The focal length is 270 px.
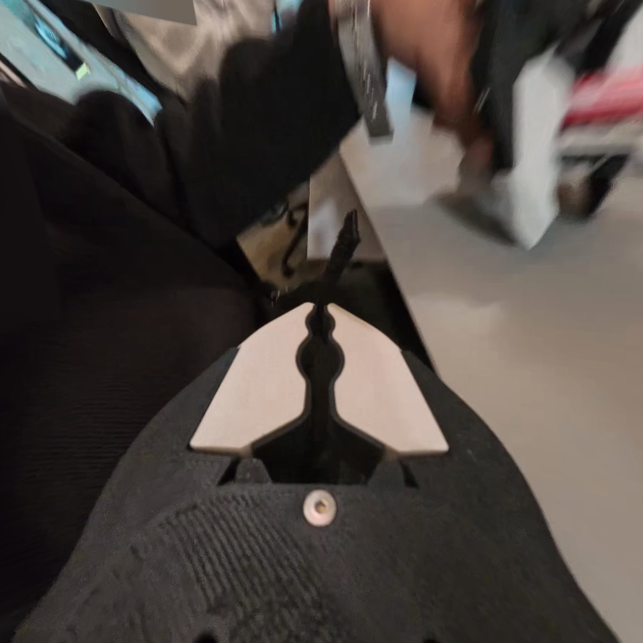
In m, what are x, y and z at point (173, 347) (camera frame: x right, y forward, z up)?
(-0.104, 0.191, -0.018)

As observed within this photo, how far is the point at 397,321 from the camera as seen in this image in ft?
0.78

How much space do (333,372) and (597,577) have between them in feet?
0.60

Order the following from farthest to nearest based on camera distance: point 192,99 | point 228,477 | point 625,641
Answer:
point 192,99 → point 625,641 → point 228,477

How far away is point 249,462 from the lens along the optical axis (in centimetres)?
6.1

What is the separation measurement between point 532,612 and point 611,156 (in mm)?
177

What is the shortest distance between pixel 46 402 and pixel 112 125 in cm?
20.9

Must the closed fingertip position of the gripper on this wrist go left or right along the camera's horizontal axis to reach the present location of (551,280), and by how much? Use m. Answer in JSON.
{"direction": "right", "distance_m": 0.146}

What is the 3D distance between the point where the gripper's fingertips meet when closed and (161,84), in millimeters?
1039

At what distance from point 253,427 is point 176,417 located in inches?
0.83

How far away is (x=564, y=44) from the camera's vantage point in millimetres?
138

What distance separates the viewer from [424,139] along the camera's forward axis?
29.5 centimetres

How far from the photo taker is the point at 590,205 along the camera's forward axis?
0.17m

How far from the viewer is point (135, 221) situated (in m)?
0.20

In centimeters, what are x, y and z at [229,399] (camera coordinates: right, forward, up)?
(-2.6, 7.7, -2.2)

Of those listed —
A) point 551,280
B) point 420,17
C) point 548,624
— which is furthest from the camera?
point 551,280

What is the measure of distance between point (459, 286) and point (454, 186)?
0.11 metres

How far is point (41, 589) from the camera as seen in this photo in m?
0.13

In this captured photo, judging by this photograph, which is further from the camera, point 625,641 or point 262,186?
point 262,186

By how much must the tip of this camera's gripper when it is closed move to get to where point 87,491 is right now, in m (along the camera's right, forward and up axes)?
(-0.130, 0.004, -0.102)

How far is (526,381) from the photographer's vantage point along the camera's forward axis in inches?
6.02

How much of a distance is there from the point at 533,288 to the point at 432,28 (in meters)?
0.16

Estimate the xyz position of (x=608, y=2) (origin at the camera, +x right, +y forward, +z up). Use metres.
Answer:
(0.128, 0.120, 0.142)

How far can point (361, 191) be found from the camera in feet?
1.01

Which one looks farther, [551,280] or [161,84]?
[161,84]

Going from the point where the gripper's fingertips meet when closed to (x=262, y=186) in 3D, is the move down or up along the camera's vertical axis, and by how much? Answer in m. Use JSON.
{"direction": "up", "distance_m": 0.122}

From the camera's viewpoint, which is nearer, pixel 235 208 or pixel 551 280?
pixel 551 280
